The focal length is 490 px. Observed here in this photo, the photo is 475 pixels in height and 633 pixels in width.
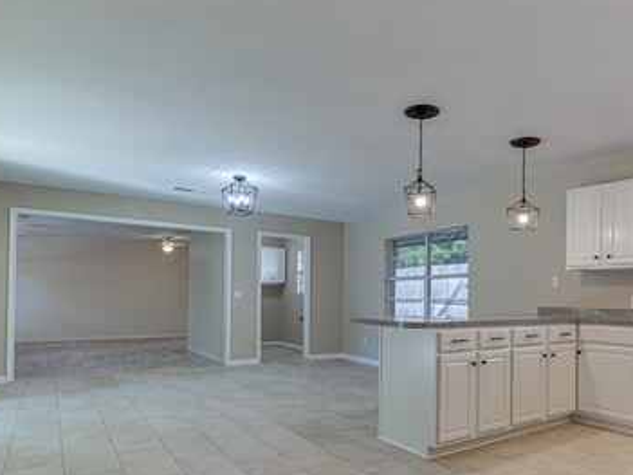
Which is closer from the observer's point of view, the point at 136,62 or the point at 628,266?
the point at 136,62

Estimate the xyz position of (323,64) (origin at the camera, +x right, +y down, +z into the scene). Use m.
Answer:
(0.07, -0.99, 2.97)

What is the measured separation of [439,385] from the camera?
3.06 m

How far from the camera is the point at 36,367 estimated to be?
7499mm

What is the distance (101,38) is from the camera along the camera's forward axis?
2851 millimetres

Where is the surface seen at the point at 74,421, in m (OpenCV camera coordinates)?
(-2.00, 1.57, 4.25)

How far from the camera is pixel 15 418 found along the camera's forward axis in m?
4.43

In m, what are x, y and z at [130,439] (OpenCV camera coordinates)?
(-1.35, 1.51, 3.68)

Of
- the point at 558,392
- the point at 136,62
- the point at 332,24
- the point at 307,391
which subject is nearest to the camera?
the point at 332,24

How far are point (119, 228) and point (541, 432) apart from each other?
846cm

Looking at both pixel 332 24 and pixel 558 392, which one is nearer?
pixel 332 24

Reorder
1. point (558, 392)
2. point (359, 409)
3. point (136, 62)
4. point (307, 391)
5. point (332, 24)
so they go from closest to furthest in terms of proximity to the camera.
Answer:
point (332, 24) < point (136, 62) < point (558, 392) < point (359, 409) < point (307, 391)

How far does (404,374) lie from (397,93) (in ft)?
6.29

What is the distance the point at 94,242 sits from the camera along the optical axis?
1186cm

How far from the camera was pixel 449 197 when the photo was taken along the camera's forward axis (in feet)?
21.0

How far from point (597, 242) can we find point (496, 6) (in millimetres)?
2718

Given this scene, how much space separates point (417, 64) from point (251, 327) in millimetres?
5664

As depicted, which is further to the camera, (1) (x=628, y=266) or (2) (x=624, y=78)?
(1) (x=628, y=266)

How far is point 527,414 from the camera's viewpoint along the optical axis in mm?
3452

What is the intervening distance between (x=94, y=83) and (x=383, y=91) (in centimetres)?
184

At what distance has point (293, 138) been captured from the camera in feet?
14.2

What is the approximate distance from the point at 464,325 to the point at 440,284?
11.8ft

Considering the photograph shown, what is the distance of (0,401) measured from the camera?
16.8ft
